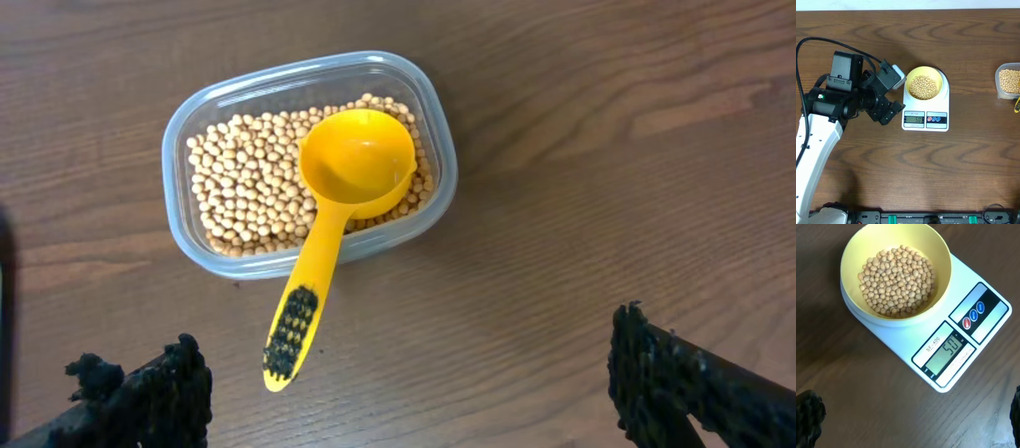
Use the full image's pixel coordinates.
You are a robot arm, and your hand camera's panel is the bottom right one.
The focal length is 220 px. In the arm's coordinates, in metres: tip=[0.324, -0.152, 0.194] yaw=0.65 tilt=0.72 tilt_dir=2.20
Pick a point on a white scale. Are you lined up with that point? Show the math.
White scale: at (972, 337)
Spot straight below the gripper: (915, 391)
Gap right in the image: about 0.073 m
Gap up in the image: about 0.066 m
Image right, in the arm's axes = (cos(yaw), sin(yaw)) = (cos(0.65), sin(0.65)) = (0.796, 0.605)
Image up, in the arm's axes = (-sin(yaw), cos(yaw)) = (-0.605, 0.796)
Move = gap right * image right + gap up * image up = 0.073 * (0.796, 0.605) + 0.066 * (-0.605, 0.796) = (0.018, 0.097) m
New position = tip + move = (0.324, -0.152) + (0.018, 0.097) = (0.342, -0.055) m
Distance to move = sqrt(0.018^2 + 0.097^2) = 0.099 m
Lined up (within 0.02 m)? 0.099 >= 0.02, so no
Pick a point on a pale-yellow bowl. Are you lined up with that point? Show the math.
Pale-yellow bowl: at (896, 265)
Spot straight below the gripper: (915, 391)
Gap right in the image: about -0.025 m
Gap up in the image: about 0.150 m
Image right, in the arm's axes = (cos(yaw), sin(yaw)) = (cos(0.65), sin(0.65)) = (0.796, 0.605)
Image up, in the arm's axes = (-sin(yaw), cos(yaw)) = (-0.605, 0.796)
Move = gap right * image right + gap up * image up = -0.025 * (0.796, 0.605) + 0.150 * (-0.605, 0.796) = (-0.111, 0.104) m
New position = tip + move = (0.324, -0.152) + (-0.111, 0.104) = (0.213, -0.048) m
Distance to move = sqrt((-0.111)^2 + 0.104^2) = 0.152 m
Lined up (within 0.02 m)? 0.152 >= 0.02, so no
